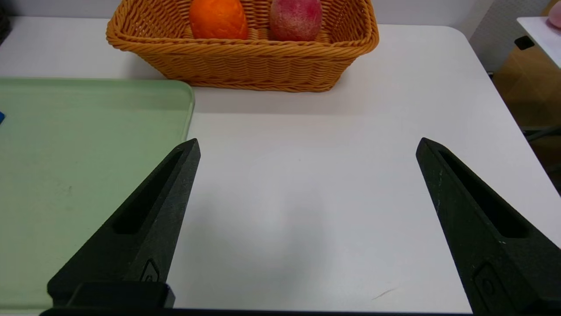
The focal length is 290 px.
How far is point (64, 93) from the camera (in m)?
0.36
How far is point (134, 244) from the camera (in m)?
0.07
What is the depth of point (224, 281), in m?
0.24
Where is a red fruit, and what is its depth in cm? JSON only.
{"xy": [295, 13], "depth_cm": 36.2}
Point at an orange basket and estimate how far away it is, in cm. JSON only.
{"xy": [256, 64], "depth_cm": 32.4}
